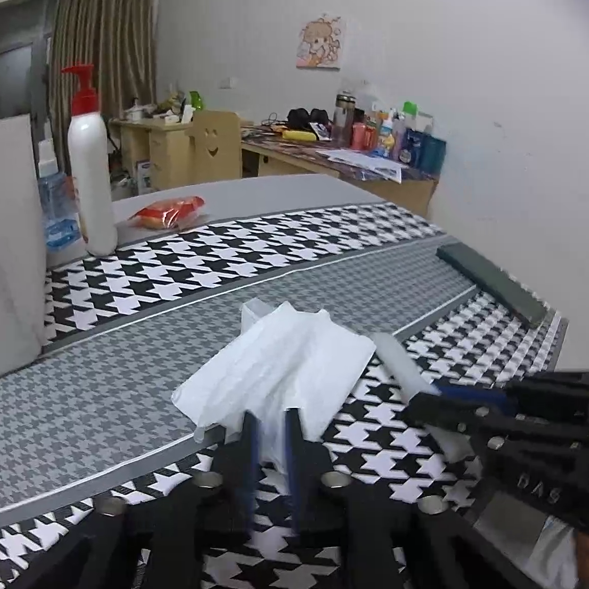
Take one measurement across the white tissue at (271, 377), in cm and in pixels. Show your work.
True size ~ 7.4 cm
Opposite edges: (226, 346), (331, 420)
Size in pixels = sqrt((331 - 226)**2 + (420 - 346)**2) = 128 px
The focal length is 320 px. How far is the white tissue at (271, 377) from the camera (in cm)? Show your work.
Depth = focal length * true size / size in pixels = 320 * 7.4 / 128 = 18.5 cm
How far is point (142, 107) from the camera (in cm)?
206.5
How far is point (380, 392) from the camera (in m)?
0.188
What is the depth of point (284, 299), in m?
0.249
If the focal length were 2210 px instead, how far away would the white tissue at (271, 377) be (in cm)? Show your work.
Depth = focal length * true size / size in pixels = 2210 * 7.4 / 128 = 127.8 cm
